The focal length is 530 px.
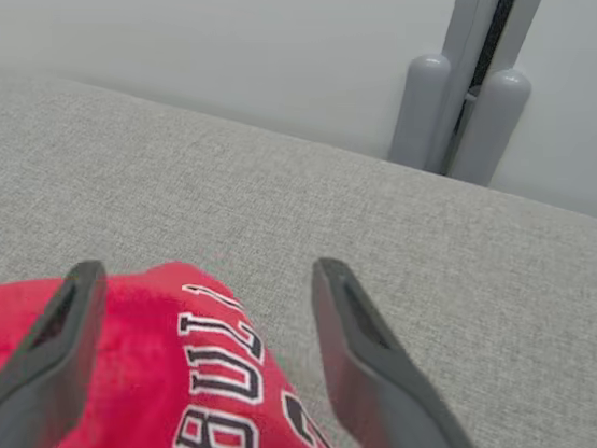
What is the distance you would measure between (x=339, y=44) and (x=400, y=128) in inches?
4.60

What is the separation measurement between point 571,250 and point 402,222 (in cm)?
7.2

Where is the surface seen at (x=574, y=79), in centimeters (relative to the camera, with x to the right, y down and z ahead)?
(24.9, -13.3, 53.8)

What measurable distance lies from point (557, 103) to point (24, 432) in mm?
589

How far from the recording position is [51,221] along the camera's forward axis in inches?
9.30

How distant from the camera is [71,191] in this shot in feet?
0.827

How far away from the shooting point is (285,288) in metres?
0.220

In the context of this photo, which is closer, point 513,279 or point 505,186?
point 513,279

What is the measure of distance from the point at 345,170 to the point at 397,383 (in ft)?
0.688

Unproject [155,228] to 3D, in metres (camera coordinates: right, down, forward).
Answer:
(-0.066, 0.002, 0.238)

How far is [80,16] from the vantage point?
0.686 metres

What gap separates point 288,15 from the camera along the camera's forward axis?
585mm

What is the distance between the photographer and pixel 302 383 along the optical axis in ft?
0.627

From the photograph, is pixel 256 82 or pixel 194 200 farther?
pixel 256 82

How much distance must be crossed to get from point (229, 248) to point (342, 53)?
1.384 ft

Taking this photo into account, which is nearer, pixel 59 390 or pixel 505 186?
pixel 59 390

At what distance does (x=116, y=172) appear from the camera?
0.869 feet

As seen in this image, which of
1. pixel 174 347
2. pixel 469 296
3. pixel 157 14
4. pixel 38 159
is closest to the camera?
pixel 174 347

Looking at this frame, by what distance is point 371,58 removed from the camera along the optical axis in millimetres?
592

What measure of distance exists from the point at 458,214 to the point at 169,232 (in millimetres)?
136

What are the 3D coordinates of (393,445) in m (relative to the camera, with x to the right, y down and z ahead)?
(0.012, 0.030, 0.074)

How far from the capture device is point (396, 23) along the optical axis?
55.4 centimetres

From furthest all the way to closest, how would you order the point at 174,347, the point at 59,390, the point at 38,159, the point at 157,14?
the point at 157,14, the point at 38,159, the point at 174,347, the point at 59,390
